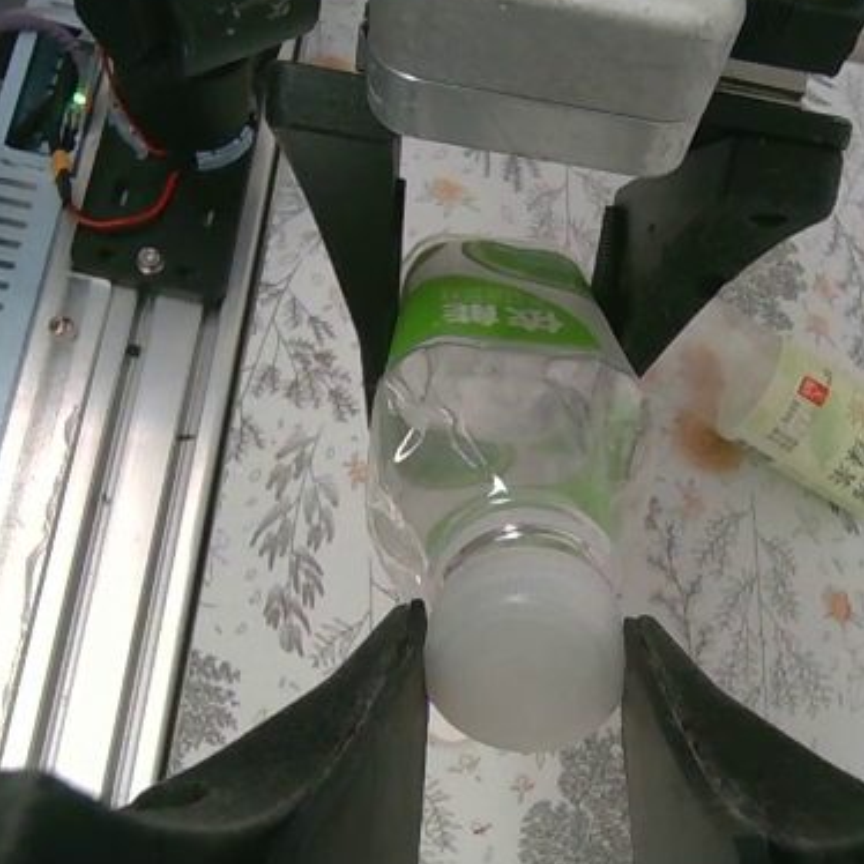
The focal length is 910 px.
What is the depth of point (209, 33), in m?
0.35
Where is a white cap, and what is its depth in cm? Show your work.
Pixel: (523, 652)
Edge pixels: (524, 548), (524, 751)
Span in pixels = 751 - 548 = 203 px
Real span ~ 3.3 cm
Depth = focal length * real span / span in pixels = 910 * 3.3 / 203 = 14.8 cm
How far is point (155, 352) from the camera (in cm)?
43.1
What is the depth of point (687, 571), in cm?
48.8
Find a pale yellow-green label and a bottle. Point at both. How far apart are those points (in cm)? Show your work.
Pale yellow-green label: pixel (825, 428), depth ~ 48.2 cm
Bottle: pixel (507, 410), depth ~ 17.5 cm
Gap across the image ~ 16.0 cm
Depth gap = 48.2 - 17.5 = 30.7 cm
Distance = sqrt(gap across the image**2 + depth gap**2) = sqrt(16.0**2 + 30.7**2) = 34.6 cm
